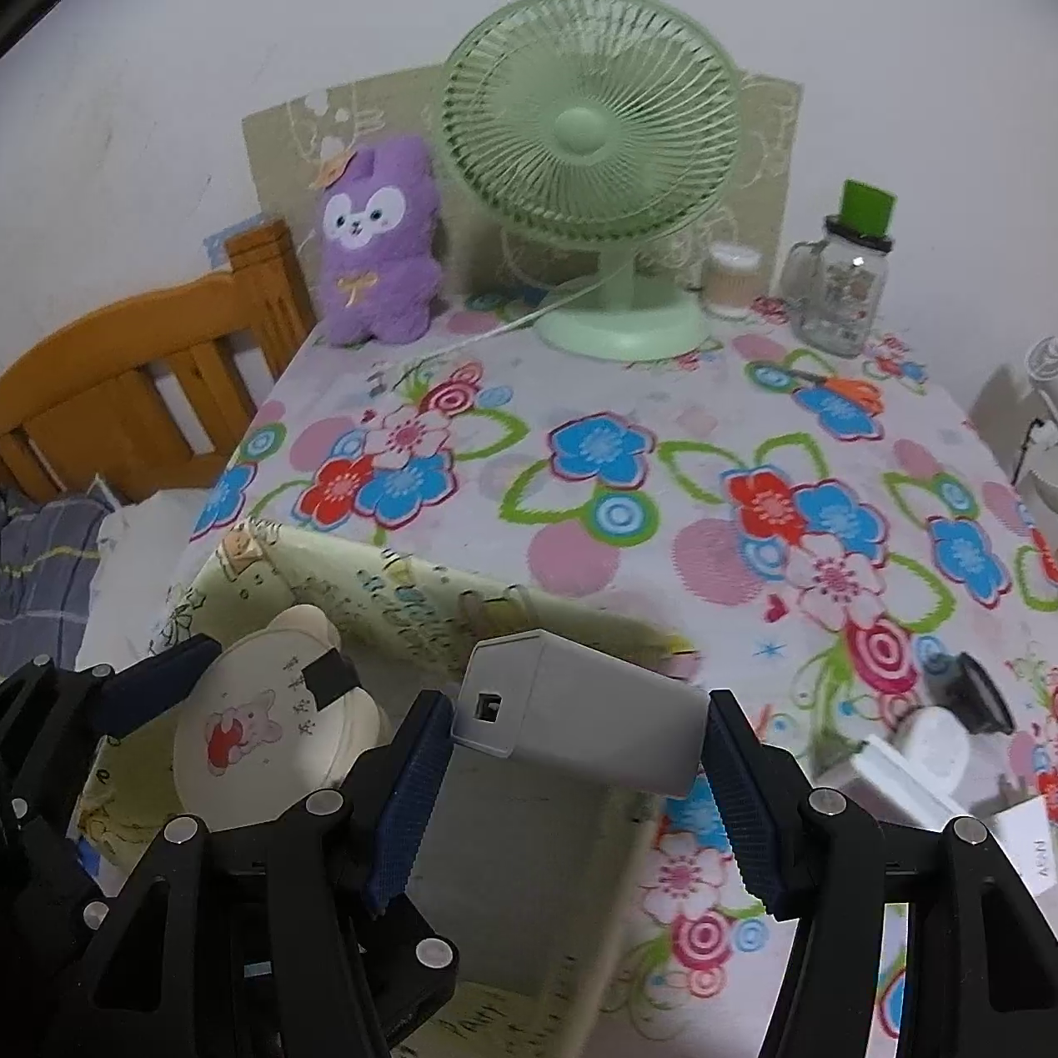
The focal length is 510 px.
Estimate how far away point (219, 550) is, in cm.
18.4
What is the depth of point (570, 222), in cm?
31.2
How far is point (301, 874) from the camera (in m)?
0.058
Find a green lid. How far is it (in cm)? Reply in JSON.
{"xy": [869, 208], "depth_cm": 32.9}
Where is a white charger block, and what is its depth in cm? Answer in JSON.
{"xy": [539, 698], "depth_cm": 9.5}
